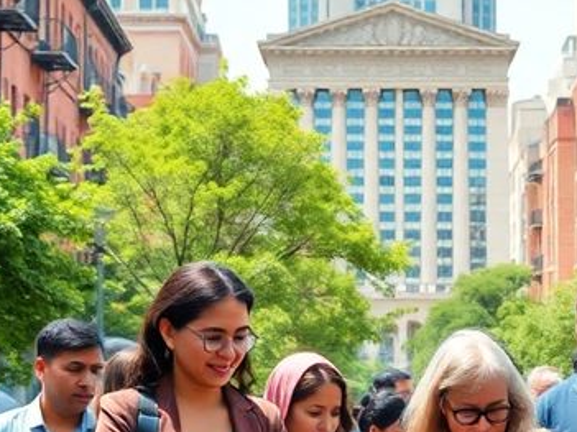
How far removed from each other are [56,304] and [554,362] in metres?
43.1

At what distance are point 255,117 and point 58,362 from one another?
98.9ft

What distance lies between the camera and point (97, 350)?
28.4 ft

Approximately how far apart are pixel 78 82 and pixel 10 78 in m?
10.8

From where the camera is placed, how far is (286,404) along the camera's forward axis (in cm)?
754

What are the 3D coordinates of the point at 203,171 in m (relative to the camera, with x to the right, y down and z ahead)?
(-1.89, -0.98, 38.43)

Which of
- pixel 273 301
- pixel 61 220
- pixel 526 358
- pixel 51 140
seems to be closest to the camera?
pixel 61 220

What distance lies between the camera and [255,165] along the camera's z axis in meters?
38.9

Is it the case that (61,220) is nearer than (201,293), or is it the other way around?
(201,293)

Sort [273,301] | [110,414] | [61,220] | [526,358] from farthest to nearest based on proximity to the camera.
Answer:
1. [526,358]
2. [273,301]
3. [61,220]
4. [110,414]

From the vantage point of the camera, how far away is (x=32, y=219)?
74.0 ft

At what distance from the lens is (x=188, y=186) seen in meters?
38.3

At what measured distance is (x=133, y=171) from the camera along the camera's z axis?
3838 cm

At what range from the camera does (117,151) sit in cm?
3851

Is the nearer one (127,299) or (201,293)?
(201,293)

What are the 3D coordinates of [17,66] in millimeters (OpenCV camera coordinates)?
(-6710, -3696, 43230)

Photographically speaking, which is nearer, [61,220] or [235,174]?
[61,220]

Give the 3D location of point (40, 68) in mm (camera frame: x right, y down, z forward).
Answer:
(-6580, -3919, 46302)

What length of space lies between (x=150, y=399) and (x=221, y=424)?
26 centimetres

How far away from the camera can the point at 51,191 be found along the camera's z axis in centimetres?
2364

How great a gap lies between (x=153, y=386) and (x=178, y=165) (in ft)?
105

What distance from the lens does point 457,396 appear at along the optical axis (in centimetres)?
602

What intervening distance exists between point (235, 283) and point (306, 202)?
3335 centimetres
